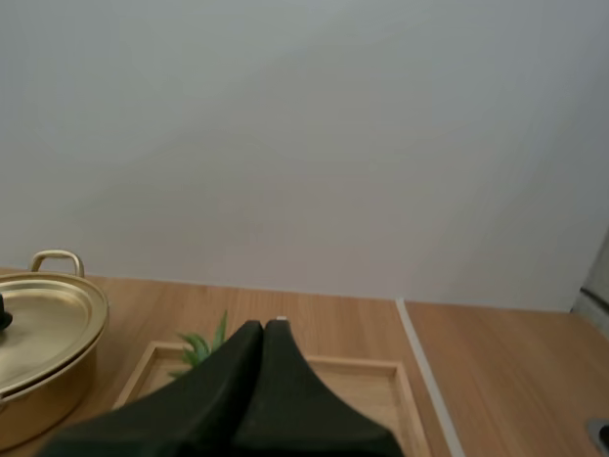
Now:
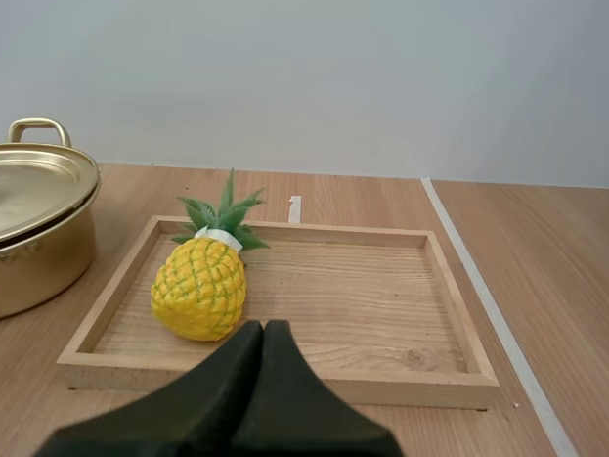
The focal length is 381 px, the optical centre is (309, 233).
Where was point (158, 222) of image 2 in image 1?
[155, 349]
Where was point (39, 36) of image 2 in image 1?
[68, 173]
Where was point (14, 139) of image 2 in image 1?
[34, 269]
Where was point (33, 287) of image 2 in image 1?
[36, 420]
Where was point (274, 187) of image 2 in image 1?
[261, 306]
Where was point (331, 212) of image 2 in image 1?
[313, 336]
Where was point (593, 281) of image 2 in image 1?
[546, 414]
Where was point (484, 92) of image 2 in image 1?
[447, 230]
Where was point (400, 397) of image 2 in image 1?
out of view
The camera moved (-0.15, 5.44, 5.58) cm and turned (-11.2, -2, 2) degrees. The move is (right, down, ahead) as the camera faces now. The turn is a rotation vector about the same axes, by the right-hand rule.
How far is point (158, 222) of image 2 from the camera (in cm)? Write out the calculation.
In image 1: (155, 349)
Lens distortion: small
With the camera's turn undone = (155, 349) rotated by (11.2, 2, -2) degrees = (179, 275)
Parallax in y = 275 - 222 = 53 px
Pixels from centre = 275 - 233 = 42 px
Depth = (focal length * move down - pixels from centre * move ahead) / parallax = (381 * 5.44 - 42 * 5.58) / 53 = (2072.64 - 234.36) / 53 = 1838.28 / 53 = 34.7 cm
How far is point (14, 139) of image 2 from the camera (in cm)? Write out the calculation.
In image 1: (34, 269)
Lens distortion: small
With the camera's turn undone = (34, 269) rotated by (11.2, 2, -2) degrees = (54, 203)
Parallax in y = 203 - 139 = 64 px
Pixels from centre = 203 - 233 = -30 px
Depth = (focal length * move down - pixels from centre * move ahead) / parallax = (381 * 5.44 - (-30) * 5.58) / 64 = (2072.64 - (-167.4)) / 64 = 2240.04 / 64 = 35.0 cm
